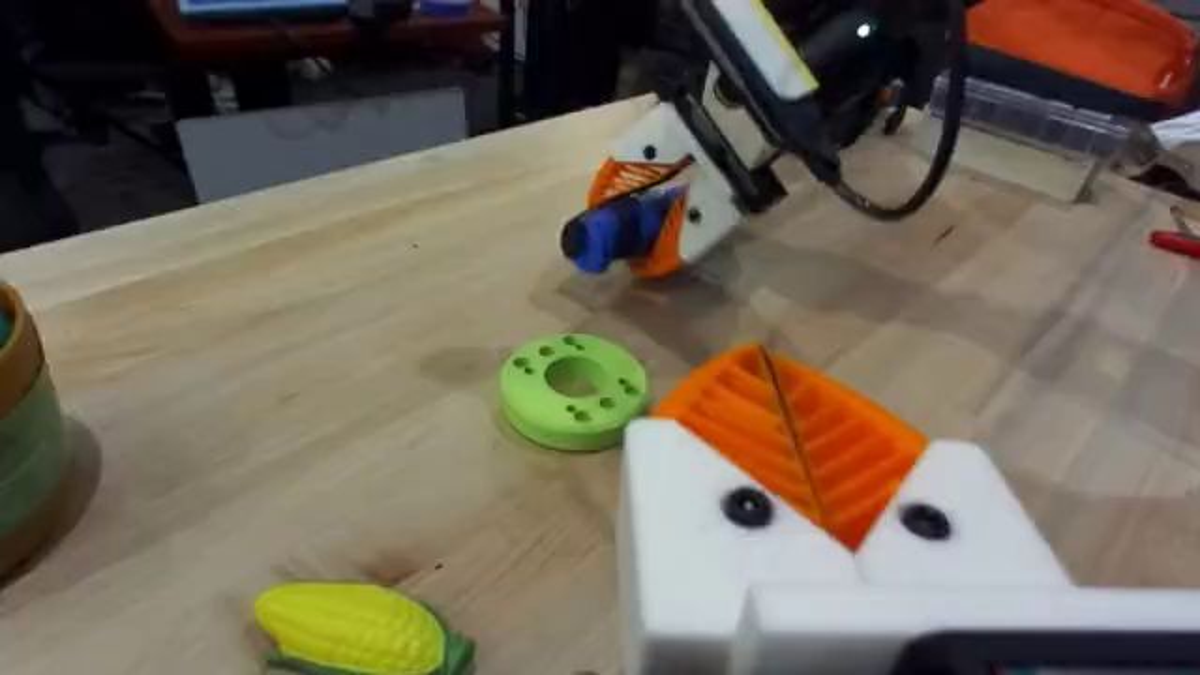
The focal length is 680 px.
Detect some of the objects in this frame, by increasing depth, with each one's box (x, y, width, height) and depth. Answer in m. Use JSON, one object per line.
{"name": "yellow toy corn", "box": [255, 583, 219, 92], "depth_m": 0.267}
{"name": "green ring", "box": [501, 334, 150, 118], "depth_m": 0.422}
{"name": "red tool", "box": [1149, 206, 51, 53], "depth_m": 0.660}

